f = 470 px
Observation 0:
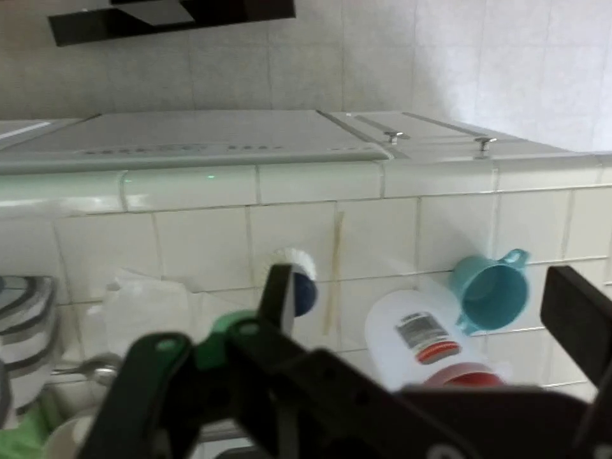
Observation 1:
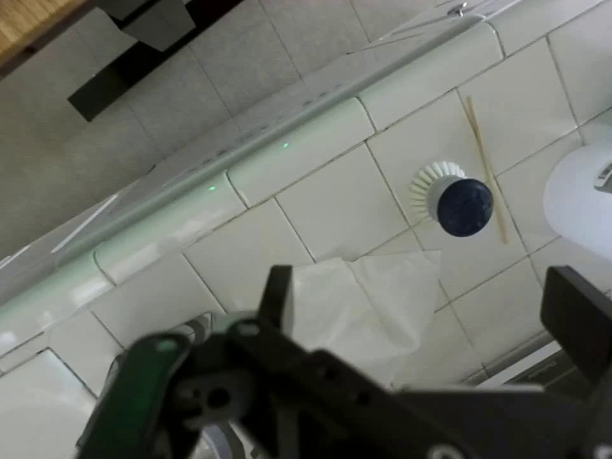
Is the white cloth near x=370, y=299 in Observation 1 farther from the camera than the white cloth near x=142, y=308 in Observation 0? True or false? False
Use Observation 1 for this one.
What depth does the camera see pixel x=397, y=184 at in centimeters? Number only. 50.0
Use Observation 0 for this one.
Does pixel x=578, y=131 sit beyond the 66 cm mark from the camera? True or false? True
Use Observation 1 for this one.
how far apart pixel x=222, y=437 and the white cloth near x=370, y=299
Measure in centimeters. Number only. 20.9
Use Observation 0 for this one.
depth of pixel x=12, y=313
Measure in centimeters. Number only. 49.6
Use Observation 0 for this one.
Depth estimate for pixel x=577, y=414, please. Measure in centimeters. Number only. 8.6
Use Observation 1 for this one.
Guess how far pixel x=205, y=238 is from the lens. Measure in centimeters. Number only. 49.3
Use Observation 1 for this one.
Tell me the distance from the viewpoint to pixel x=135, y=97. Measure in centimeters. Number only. 134.3
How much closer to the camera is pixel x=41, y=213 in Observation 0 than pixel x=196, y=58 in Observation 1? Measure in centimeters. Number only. 77.4
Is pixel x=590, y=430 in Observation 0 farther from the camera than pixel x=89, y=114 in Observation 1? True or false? False
